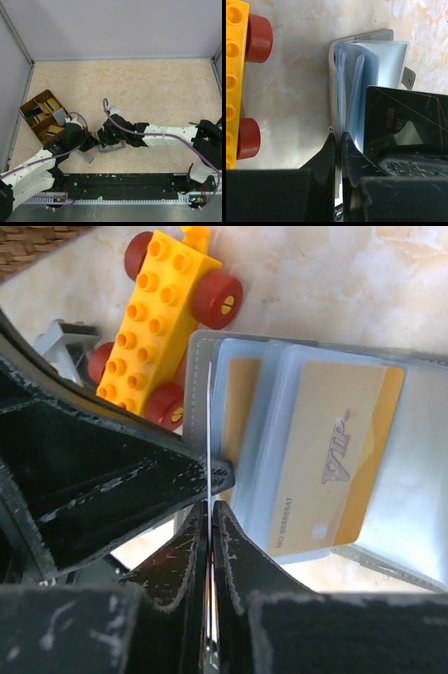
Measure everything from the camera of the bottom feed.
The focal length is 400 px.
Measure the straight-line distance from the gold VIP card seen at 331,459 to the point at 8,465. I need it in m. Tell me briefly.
~0.118 m
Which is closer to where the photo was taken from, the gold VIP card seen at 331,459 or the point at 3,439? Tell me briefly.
The point at 3,439 is closest.
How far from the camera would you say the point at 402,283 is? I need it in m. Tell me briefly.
I'd estimate 0.174 m.
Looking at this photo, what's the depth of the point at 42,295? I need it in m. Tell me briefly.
The depth is 0.281 m.
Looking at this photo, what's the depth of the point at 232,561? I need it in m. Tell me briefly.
The point at 232,561 sits about 0.088 m away.
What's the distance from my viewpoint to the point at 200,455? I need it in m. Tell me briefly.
0.161 m from the camera.
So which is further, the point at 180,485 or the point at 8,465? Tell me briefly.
The farther one is the point at 180,485.
